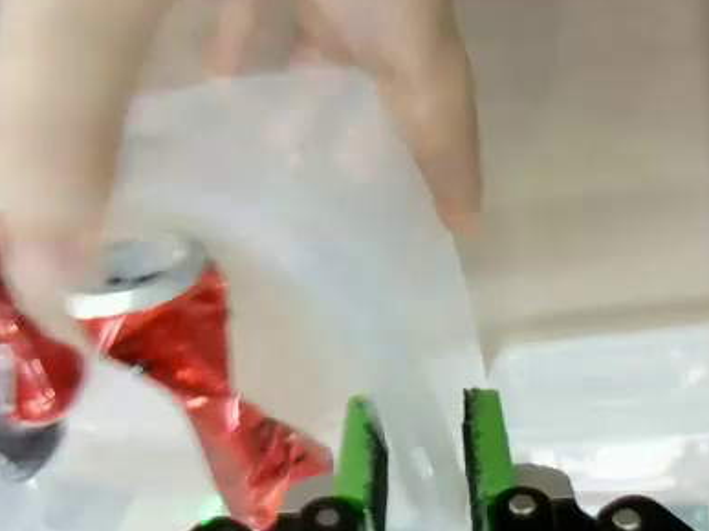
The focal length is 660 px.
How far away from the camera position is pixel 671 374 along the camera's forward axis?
391 millimetres

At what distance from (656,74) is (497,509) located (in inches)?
9.70

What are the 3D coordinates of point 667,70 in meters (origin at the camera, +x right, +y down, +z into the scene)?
(0.145, -0.093, 0.280)

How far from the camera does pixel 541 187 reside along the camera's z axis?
13.32 inches

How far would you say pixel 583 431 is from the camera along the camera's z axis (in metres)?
0.44

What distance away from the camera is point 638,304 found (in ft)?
1.20

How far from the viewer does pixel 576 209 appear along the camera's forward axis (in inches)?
13.40

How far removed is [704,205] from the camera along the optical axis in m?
0.32

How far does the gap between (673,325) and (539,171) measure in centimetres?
13.2

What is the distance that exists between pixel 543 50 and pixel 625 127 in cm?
5.7

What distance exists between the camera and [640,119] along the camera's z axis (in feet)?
0.98

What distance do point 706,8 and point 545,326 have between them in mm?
213

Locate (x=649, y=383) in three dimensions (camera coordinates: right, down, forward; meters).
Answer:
(0.192, 0.077, 0.401)

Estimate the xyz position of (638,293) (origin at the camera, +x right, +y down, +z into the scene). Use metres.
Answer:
(0.164, 0.016, 0.362)

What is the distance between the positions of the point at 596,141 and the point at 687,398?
0.658 ft

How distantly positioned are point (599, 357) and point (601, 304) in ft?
0.14

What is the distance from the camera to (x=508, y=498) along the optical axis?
113mm

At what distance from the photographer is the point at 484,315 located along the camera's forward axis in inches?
15.83
